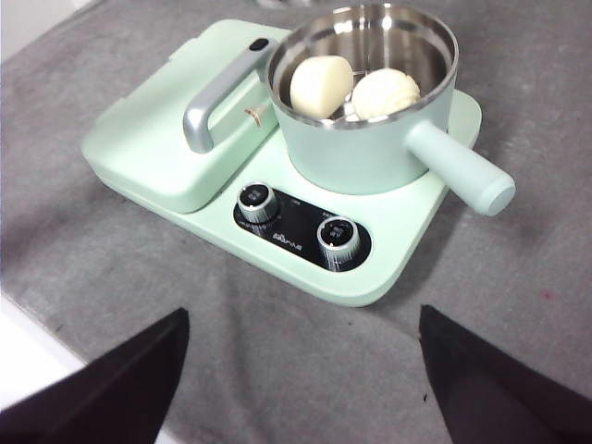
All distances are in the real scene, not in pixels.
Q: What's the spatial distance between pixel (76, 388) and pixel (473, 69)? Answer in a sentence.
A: In the real scene, pixel (76, 388) and pixel (473, 69) are separated by 56.2 cm, point to point.
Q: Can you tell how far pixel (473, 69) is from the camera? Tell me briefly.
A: Along the camera's viewing axis, pixel (473, 69) is 52.8 cm out.
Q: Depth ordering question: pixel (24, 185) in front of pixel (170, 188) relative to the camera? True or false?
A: False.
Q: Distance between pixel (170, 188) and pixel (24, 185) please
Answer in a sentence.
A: The real-world distance between pixel (170, 188) and pixel (24, 185) is approximately 29.2 cm.
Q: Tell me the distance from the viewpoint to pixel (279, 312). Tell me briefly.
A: The distance from the camera to pixel (279, 312) is 37.8 cm.
